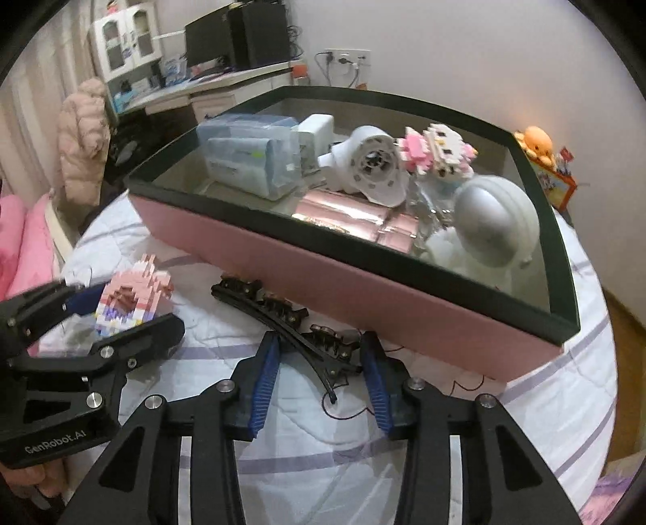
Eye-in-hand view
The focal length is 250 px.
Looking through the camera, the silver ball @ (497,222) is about 3.3in away.
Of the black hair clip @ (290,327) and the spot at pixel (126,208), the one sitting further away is the spot at pixel (126,208).
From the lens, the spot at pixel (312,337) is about 4.7in away.
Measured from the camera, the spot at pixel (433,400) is 2.6in away.
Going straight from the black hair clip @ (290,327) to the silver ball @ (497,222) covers 4.2in.
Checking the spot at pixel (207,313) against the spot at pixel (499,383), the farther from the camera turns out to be the spot at pixel (207,313).
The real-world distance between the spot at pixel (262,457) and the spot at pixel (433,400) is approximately 3.0in.
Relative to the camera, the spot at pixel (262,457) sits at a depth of 3.5in.
